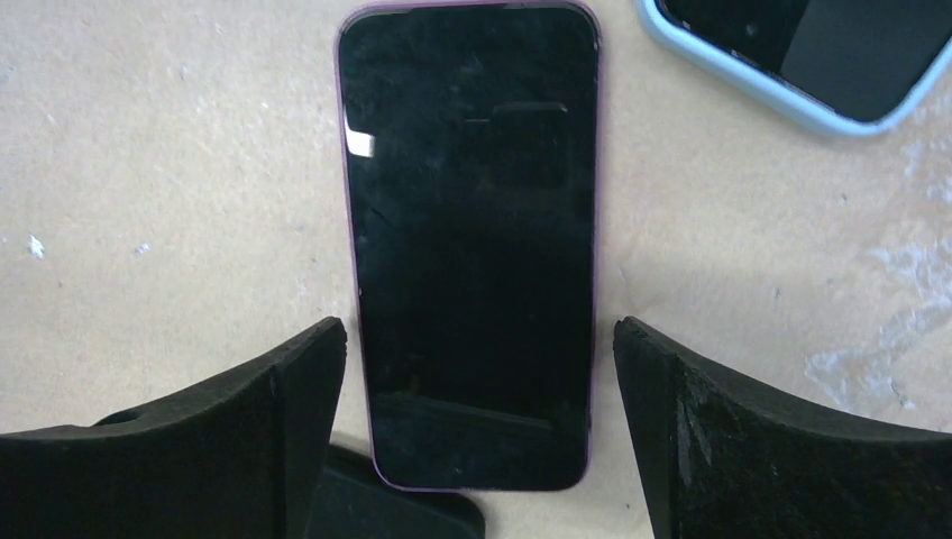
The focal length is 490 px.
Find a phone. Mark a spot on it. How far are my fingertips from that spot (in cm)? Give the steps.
Where the fingertips would meet: at (479, 327), depth ~ 15.0 cm
Phone: at (467, 79), depth ~ 13.2 cm
Ahead = object depth - fingertip depth = 13.2 - 15.0 = -1.8 cm
Right of the fingertips ~ -0.3 cm
Down from the fingertips ~ -6.9 cm
Straight-line distance = sqrt(ahead**2 + right**2 + down**2) = sqrt((-1.8)**2 + (-0.3)**2 + (-6.9)**2) = 7.1 cm
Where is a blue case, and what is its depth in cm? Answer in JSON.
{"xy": [792, 103], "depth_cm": 12.4}
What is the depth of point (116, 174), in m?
0.15
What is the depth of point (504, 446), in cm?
16.1
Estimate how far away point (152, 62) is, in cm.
14.1
